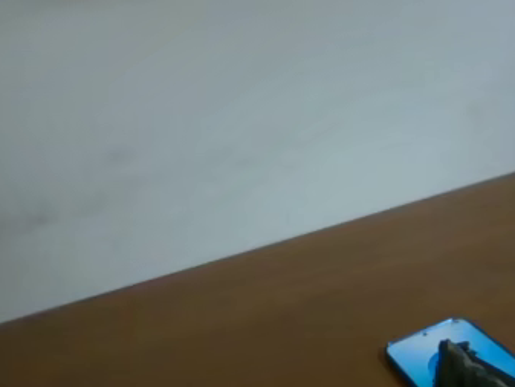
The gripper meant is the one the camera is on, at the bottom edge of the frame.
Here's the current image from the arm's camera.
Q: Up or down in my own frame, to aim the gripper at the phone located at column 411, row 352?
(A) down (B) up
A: A
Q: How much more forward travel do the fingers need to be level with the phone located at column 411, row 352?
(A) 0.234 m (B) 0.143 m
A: A
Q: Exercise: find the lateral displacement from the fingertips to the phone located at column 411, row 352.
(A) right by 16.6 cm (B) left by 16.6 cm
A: A
